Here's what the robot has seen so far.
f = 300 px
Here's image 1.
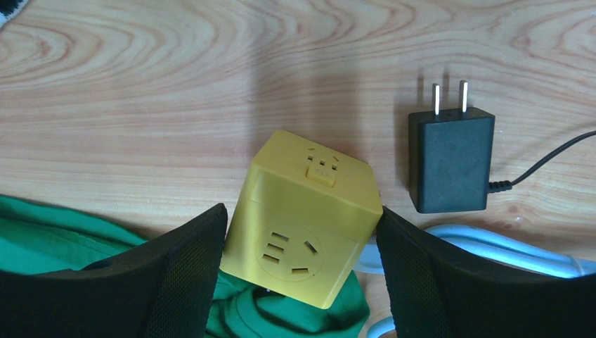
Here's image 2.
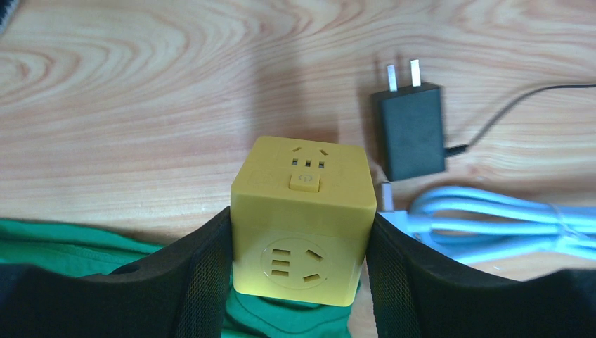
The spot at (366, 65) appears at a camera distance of 18 cm.
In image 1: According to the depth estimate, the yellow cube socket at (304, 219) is 12 cm from the camera.
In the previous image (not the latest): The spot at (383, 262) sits 14 cm from the camera.
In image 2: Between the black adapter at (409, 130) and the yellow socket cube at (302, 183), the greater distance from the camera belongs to the black adapter.
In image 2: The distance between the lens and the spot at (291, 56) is 17 cm.
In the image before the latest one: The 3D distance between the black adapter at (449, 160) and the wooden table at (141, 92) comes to 17 cm.
